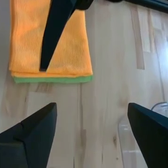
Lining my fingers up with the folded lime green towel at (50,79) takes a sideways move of 7.1 cm to the left.
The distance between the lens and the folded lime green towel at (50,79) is 28.3 cm.
